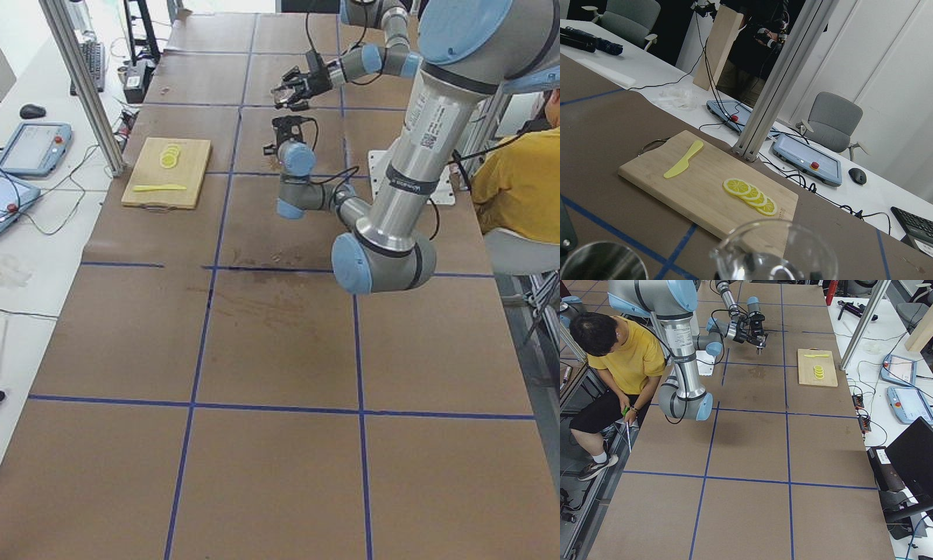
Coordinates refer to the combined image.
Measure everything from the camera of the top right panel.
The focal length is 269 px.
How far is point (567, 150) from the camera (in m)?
0.488
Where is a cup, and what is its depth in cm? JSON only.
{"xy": [601, 262], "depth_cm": 18.4}
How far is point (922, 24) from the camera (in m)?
2.090
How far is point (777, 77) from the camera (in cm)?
62.2
